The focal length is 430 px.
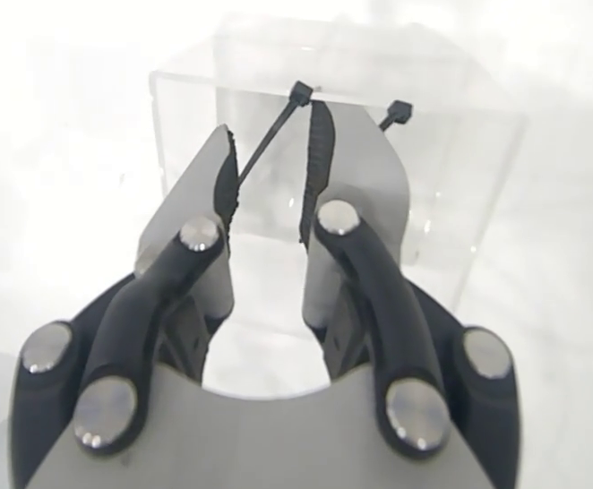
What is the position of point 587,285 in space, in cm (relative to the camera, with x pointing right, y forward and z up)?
(11.1, 16.8, -1.3)

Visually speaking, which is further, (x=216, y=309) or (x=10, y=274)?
(x=10, y=274)

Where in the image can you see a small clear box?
(466, 184)

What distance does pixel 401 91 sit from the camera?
0.127 m

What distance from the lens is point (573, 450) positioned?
24.0cm

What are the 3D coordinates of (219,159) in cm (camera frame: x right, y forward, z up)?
(-1.7, 9.2, 2.0)

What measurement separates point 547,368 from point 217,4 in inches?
8.09

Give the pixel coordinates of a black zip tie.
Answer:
(278, 119)

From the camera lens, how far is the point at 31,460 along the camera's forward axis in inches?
2.74

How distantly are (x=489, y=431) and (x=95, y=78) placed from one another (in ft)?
0.515

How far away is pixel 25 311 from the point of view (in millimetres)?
266

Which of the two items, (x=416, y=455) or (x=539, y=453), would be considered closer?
(x=416, y=455)

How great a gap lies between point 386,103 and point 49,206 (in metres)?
0.169

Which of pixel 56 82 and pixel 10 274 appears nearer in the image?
pixel 56 82

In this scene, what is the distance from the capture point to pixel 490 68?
0.117 meters

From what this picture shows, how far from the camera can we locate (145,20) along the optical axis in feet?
0.405

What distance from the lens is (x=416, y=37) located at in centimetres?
11.4

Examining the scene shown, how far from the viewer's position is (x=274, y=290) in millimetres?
205

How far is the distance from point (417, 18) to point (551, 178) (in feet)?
0.237
